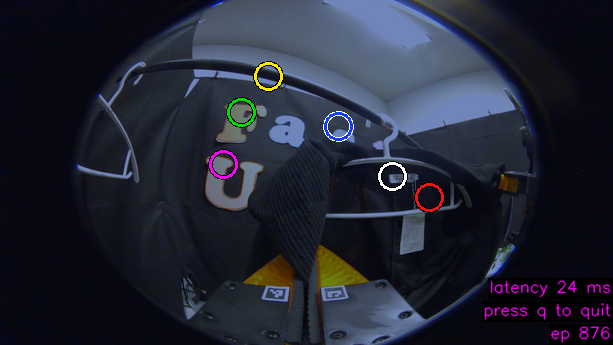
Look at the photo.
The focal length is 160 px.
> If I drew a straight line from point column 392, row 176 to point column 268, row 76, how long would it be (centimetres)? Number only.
23.5
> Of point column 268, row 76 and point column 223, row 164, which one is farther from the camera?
point column 223, row 164
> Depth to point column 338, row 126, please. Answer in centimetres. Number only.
103.6
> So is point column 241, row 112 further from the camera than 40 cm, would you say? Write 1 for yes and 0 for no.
1
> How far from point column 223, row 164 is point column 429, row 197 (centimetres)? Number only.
83.2
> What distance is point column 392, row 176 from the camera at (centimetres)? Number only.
21.0
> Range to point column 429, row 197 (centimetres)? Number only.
19.0
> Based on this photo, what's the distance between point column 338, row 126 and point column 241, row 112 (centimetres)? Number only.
66.8
